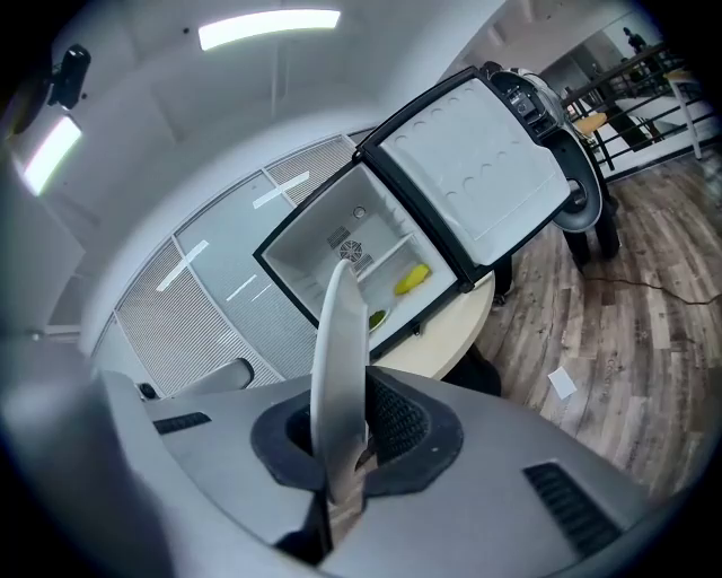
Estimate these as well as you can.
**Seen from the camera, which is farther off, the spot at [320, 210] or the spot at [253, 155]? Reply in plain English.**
The spot at [253, 155] sits farther back.

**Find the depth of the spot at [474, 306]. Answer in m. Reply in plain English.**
0.38 meters.

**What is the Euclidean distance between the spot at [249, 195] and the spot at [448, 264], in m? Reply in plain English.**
Roughly 1.86 meters.

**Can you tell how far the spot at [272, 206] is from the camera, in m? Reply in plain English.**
It's roughly 1.46 meters from the lens.

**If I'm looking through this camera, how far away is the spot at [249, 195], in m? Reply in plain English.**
The spot at [249, 195] sits about 1.40 meters away.

